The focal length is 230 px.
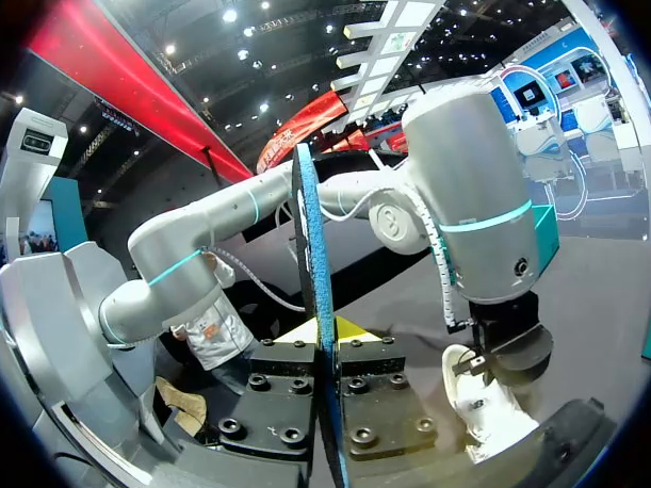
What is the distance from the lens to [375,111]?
6630 millimetres

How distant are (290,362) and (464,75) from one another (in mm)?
9839

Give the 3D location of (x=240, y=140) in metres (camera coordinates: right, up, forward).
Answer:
(-2.705, 3.262, 6.246)

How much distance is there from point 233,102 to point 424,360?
6.825 m

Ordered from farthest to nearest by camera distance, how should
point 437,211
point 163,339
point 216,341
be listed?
point 163,339
point 216,341
point 437,211

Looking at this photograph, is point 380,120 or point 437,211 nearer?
point 437,211

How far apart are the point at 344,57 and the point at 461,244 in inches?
271.53

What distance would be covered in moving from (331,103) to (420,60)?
149.46 inches

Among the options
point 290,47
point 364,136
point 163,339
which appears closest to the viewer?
point 163,339

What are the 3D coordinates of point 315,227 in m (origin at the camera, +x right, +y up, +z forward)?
(-0.005, 0.008, 0.106)

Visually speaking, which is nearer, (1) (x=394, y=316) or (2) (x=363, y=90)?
(1) (x=394, y=316)

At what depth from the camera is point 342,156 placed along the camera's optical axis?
2.666 m

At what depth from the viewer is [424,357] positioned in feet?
1.523

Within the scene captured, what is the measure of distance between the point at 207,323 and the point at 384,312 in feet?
3.206

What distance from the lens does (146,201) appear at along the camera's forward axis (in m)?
5.218

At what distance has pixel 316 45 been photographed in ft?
13.339

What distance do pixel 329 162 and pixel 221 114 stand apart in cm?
482.7

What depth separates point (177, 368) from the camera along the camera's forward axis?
8.767 feet

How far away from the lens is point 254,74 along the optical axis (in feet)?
14.196

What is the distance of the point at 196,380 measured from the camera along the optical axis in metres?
2.393

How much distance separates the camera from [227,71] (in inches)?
151.74

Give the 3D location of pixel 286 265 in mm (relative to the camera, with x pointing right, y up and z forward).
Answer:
(-470, -261, 2666)
